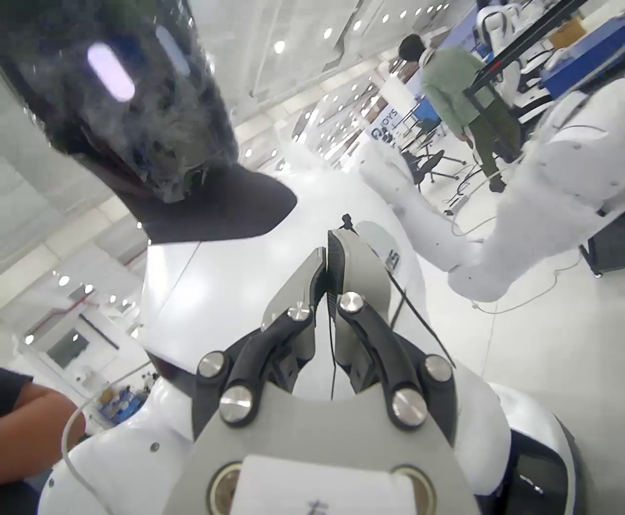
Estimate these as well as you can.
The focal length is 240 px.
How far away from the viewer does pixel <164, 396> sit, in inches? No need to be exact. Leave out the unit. 8
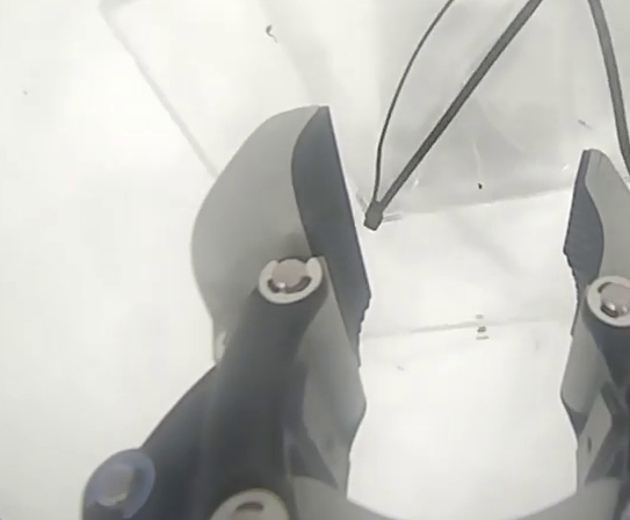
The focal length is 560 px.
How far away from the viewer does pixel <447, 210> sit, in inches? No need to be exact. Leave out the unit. 7
